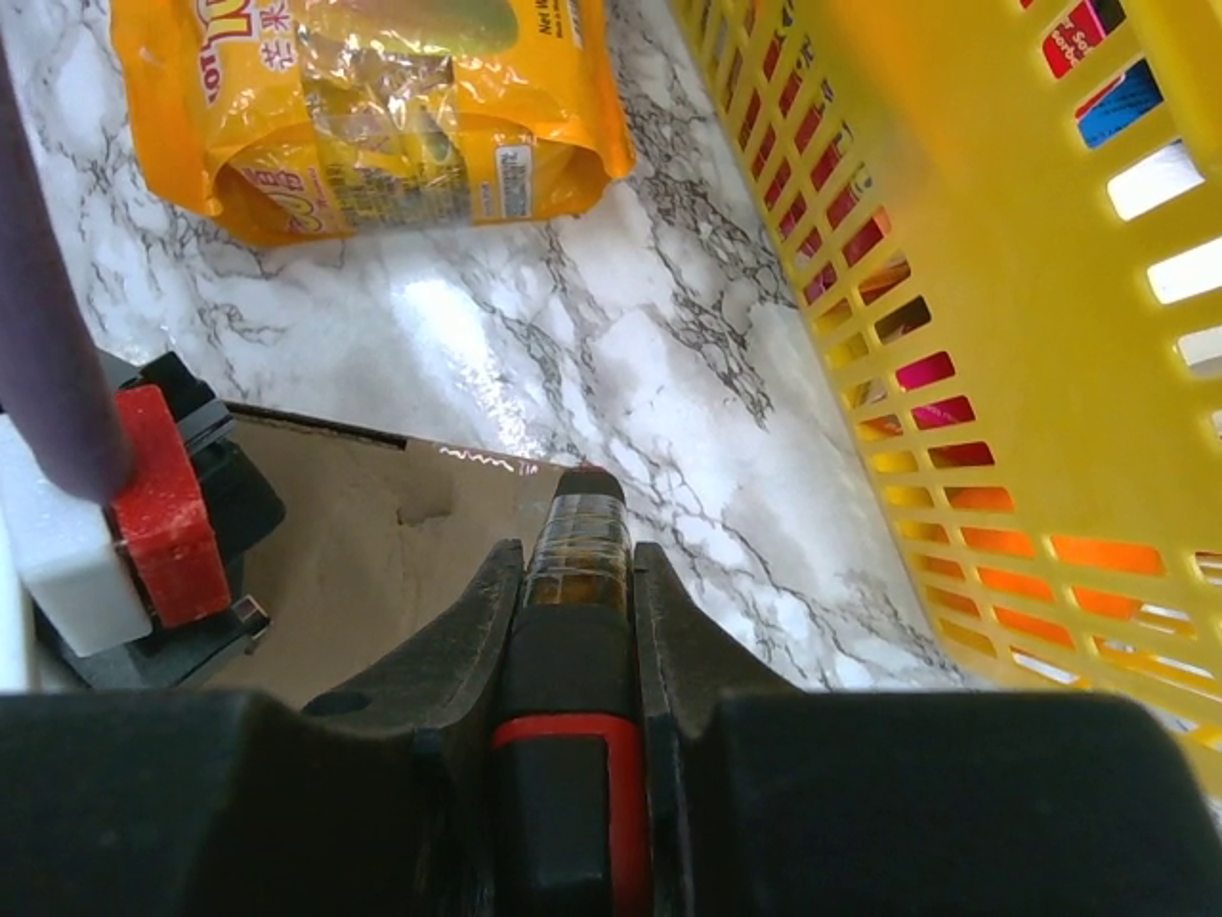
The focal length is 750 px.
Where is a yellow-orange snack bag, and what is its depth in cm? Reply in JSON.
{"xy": [294, 119], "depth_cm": 25.1}
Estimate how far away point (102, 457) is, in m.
0.061
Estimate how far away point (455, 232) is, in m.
0.322
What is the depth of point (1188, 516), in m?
0.159
